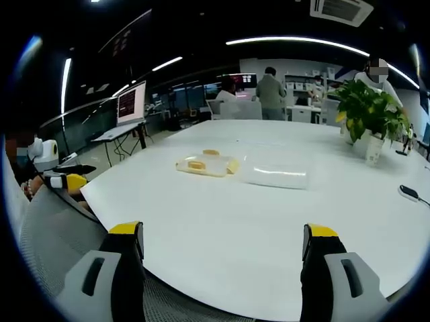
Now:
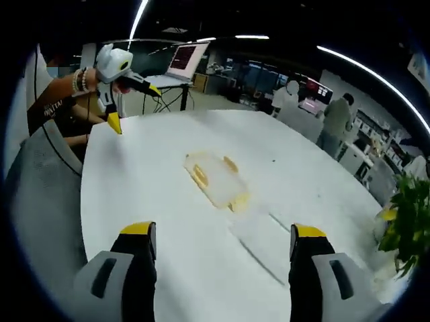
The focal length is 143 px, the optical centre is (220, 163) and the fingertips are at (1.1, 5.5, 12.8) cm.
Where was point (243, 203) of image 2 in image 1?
[237, 166]
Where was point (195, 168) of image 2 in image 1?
[190, 163]
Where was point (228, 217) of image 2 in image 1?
[232, 177]
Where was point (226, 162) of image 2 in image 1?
[207, 153]
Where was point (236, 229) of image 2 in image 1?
[244, 179]
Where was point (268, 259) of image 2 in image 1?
[282, 180]
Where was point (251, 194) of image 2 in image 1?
[238, 160]
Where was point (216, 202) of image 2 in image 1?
[218, 174]
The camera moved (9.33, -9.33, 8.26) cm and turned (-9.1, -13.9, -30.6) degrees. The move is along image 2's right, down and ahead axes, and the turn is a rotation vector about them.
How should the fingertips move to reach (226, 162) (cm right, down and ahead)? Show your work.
Same point in image 1: (207, 153)
Lens distortion: small
Without the rotation = (207, 153) rotated by (9.1, 13.9, 30.6) degrees = (254, 134)
Disparity in x = 254 - 226 = 28 px
Pixels from centre = 254 - 220 = 34 px
Depth = (focal length · move right - pixels from centre · move ahead) / disparity = (143 · 9.33 - 34 · 8.26) / 28 = (1334.19 - 280.84) / 28 = 1053.35 / 28 = 37.6 cm
Right of the camera ≈ 1.8 cm
Down from the camera ≈ -0.2 cm
From the fingertips = (right, down, depth) - fingertips = (1.8, -0.2, 37.6) - (1.1, 5.5, 12.8) = (0.7, -5.7, 24.8) cm
Would closing now pinch that exact spot? no
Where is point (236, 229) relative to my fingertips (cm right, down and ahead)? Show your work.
Same point in image 1: (244, 179)
Lens distortion: too large to triangulate
Estimated depth ≈ 25.4 cm
Right of the camera ≈ 3.1 cm
Down from the camera ≈ 12.9 cm
From the fingertips = (right, down, depth) - fingertips = (3.1, 12.9, 25.4) - (1.1, 5.5, 12.8) = (2.0, 7.4, 12.6) cm
Would closing now pinch that exact spot? no
